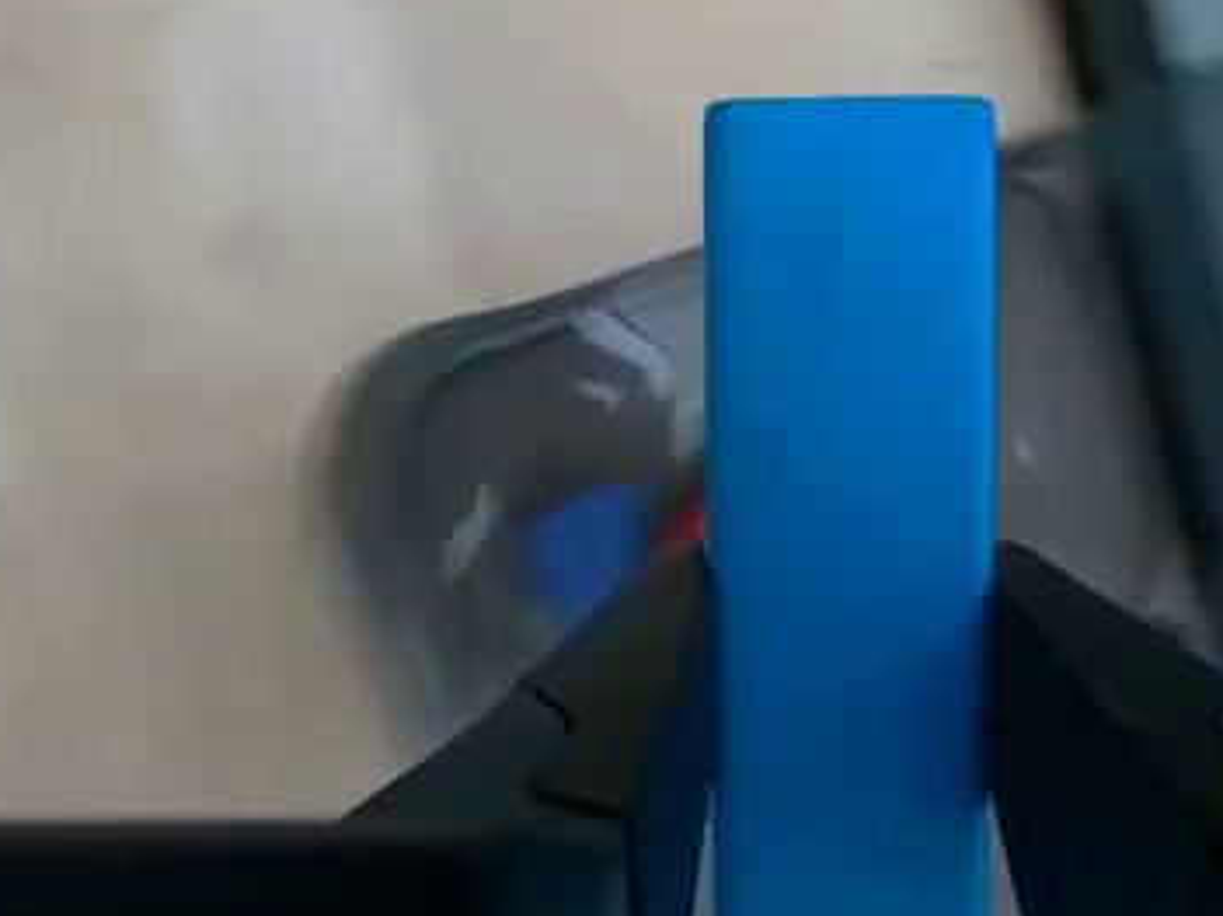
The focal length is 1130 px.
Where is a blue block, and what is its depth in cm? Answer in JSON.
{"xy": [851, 179], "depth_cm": 8.9}
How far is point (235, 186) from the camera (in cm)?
23.2
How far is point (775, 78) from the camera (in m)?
0.264
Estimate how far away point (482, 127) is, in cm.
24.6
